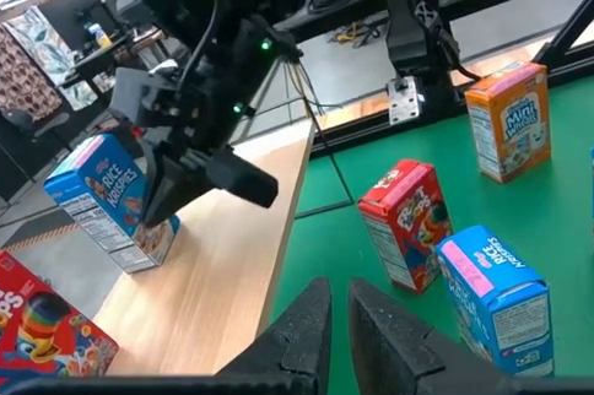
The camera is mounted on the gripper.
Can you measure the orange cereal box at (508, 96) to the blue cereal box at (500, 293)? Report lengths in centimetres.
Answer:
About 27.7 cm apart.
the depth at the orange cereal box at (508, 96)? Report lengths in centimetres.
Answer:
Looks like 43.1 cm.
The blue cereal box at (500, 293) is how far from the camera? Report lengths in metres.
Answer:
Roughly 0.249 m.
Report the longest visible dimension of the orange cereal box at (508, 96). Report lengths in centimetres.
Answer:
Maybe 12.6 cm.
